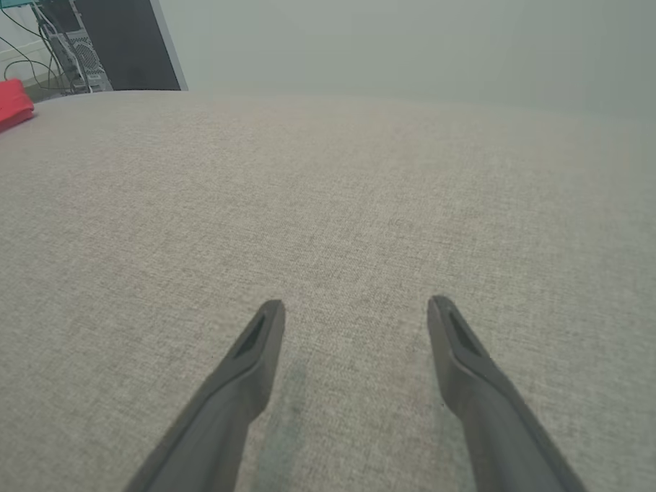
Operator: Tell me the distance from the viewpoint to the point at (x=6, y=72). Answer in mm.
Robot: About 1394 millimetres
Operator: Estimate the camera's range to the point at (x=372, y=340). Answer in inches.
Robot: About 4.7 inches
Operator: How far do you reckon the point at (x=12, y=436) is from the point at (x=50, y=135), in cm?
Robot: About 30.9 centimetres
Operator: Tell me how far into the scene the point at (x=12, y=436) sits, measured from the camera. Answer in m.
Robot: About 0.116 metres
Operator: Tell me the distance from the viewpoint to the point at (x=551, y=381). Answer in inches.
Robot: About 3.9 inches
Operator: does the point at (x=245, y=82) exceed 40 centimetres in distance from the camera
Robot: Yes
